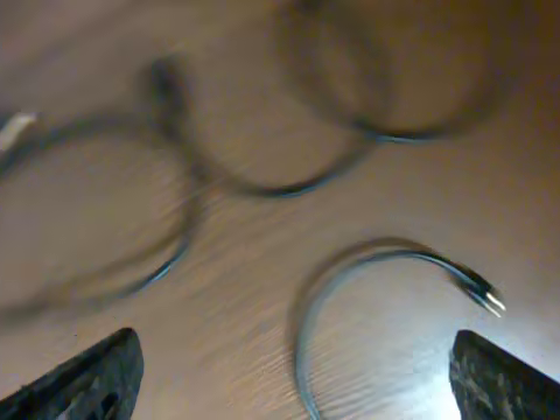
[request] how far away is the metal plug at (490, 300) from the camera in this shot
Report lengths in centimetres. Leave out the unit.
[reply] 25.5
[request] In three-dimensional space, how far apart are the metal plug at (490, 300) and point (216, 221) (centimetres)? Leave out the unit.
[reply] 19.7
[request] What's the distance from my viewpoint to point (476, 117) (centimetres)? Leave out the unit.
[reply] 26.0
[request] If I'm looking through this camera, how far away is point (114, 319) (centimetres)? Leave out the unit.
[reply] 25.8
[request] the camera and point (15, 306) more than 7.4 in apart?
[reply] Yes.
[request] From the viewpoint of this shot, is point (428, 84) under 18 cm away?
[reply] No.
